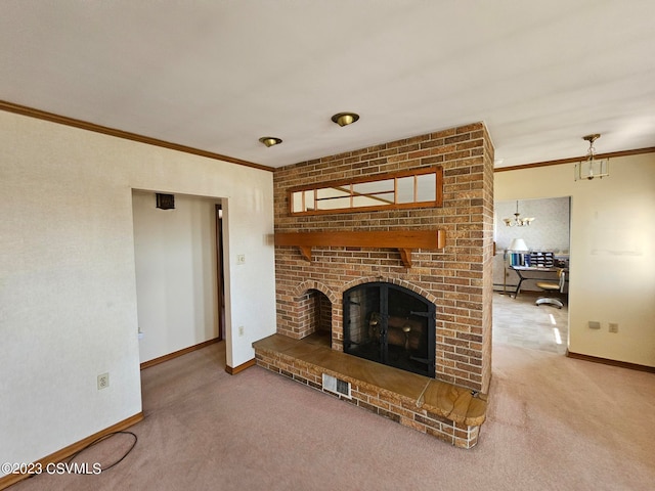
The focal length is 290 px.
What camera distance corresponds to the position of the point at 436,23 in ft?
3.72

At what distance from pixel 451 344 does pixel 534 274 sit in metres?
6.32

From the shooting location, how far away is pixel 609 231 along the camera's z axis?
10.5ft

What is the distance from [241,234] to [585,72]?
2979 mm

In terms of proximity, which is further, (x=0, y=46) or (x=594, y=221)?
(x=594, y=221)

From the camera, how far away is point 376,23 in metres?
1.13

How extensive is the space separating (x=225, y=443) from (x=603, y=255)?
166 inches

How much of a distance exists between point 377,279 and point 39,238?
2584mm

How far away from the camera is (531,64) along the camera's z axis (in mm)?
1428

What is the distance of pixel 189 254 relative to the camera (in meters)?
3.79

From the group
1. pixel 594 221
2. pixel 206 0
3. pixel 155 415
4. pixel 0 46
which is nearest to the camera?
pixel 206 0

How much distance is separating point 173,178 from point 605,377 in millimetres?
4685

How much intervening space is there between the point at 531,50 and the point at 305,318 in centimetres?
313

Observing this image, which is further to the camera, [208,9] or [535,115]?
[535,115]

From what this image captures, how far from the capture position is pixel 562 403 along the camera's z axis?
2533 millimetres

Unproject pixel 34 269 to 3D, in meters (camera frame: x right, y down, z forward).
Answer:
(-1.93, 0.16, 1.91)

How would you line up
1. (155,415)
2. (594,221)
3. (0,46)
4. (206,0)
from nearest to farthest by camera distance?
(206,0) → (0,46) → (155,415) → (594,221)

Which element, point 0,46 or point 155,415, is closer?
point 0,46

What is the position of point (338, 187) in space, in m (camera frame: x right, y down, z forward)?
(0.11, -0.62, 3.08)

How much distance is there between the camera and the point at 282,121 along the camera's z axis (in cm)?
212

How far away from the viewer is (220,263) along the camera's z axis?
161 inches

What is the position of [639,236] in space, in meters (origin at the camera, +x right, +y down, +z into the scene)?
(3.31, -0.09, 3.07)

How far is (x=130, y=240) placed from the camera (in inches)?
93.0
